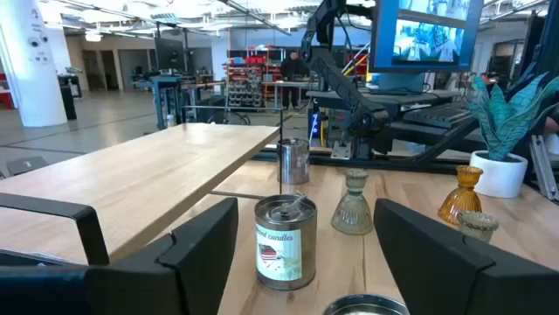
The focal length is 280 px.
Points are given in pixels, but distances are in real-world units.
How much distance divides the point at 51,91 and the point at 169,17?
1.776 meters

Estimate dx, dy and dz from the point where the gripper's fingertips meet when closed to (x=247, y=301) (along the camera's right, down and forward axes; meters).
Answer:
(-0.047, 0.133, 0.196)

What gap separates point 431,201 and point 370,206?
12.4cm

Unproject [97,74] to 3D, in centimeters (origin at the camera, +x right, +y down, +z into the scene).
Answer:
(-282.4, -131.1, 428.3)

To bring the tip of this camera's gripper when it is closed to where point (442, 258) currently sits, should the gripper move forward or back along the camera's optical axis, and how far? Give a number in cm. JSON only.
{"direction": "back", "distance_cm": 4.1}

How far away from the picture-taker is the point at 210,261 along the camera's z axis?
7.6cm

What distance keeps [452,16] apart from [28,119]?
14.726 feet

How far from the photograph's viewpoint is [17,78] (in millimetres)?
3314

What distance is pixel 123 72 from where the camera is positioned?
13.874 ft

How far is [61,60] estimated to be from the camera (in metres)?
4.073

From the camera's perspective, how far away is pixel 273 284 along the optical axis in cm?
31.7

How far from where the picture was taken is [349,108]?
27.78 inches

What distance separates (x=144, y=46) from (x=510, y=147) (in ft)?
15.276

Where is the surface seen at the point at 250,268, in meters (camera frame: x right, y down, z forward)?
(-0.040, 0.134, 0.353)

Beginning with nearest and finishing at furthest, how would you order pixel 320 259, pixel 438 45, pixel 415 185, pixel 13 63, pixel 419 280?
pixel 419 280 → pixel 320 259 → pixel 415 185 → pixel 438 45 → pixel 13 63

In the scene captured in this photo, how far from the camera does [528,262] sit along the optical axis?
2.41 inches

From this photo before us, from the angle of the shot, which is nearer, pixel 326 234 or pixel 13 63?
pixel 326 234

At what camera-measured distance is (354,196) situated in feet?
1.463

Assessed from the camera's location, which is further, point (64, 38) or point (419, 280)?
point (64, 38)

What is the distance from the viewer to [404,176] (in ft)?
2.137

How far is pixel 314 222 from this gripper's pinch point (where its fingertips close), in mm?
212

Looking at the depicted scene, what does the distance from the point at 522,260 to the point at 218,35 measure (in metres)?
4.384

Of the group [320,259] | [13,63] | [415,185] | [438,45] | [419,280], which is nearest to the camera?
[419,280]

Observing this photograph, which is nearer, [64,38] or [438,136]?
[438,136]

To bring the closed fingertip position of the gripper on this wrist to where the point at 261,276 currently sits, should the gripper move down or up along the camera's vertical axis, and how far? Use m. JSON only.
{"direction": "down", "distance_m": 0.114}

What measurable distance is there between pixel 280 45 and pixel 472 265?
4393mm

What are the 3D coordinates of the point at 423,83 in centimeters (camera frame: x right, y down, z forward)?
(53.8, -29.3, 107.1)
